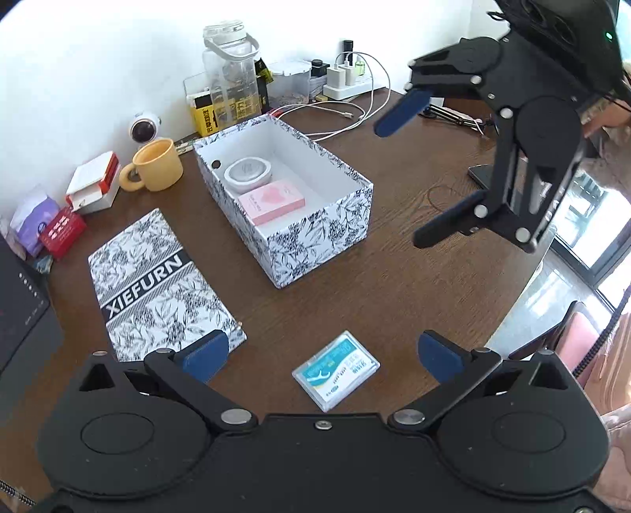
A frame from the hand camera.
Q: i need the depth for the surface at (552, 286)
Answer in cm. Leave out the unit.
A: 119.1
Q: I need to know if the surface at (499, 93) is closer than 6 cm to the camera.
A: no
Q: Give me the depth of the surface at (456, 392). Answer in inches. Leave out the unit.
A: 2.6
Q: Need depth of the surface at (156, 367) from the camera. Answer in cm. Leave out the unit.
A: 7.9
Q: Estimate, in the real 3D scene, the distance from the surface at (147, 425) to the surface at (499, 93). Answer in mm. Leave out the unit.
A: 213
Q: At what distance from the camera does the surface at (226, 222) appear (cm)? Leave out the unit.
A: 45.7
